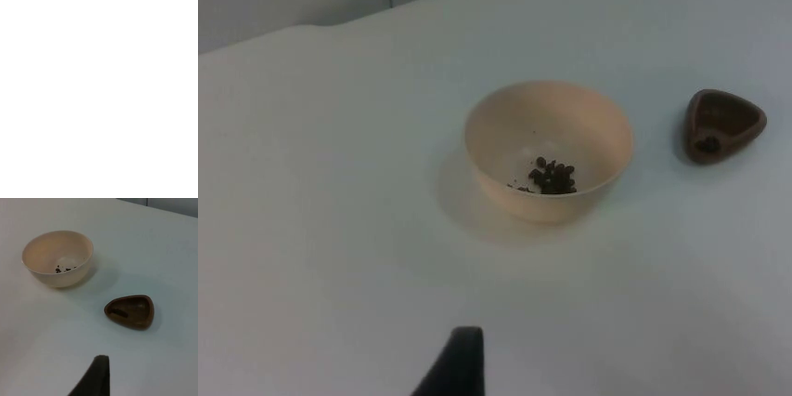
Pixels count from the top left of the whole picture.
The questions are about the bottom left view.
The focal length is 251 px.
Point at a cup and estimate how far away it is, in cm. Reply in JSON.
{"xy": [136, 311], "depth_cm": 49.3}
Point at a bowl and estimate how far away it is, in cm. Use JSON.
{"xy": [62, 276], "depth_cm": 48.6}
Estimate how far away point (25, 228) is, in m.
0.707
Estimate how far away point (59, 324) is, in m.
0.486
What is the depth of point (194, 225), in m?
0.694
